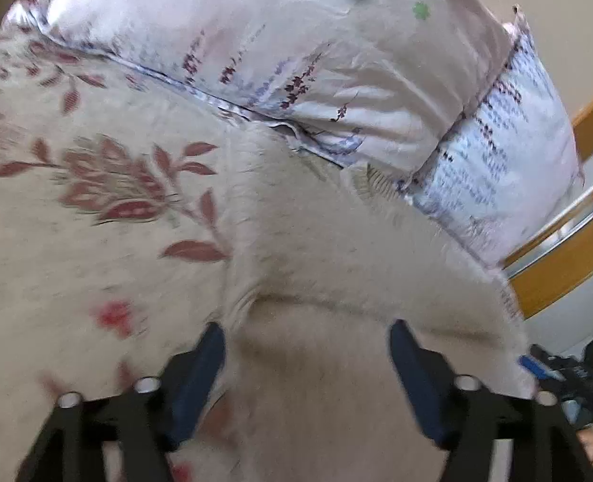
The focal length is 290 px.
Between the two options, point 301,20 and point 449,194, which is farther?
point 449,194

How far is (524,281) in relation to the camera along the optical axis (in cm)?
146.9

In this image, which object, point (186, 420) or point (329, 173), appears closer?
point (186, 420)

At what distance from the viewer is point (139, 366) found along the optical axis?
0.10 meters

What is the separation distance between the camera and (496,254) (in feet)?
1.77

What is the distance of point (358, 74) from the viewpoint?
0.25 metres

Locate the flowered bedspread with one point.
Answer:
(48,229)

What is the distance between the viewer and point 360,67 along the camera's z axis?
24.8 centimetres

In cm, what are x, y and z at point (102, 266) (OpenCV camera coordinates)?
(-9.5, 1.1, 11.9)

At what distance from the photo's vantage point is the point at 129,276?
0.416 feet

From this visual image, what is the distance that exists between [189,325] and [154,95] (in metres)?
0.21

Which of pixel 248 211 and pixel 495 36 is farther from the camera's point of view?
pixel 495 36

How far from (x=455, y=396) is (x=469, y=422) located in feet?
0.04

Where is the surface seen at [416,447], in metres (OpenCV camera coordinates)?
(0.083, 0.145, 0.155)

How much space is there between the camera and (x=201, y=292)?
14.9 cm

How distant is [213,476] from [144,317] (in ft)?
0.26

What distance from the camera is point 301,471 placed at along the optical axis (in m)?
0.11

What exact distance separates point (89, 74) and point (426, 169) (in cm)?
46.4
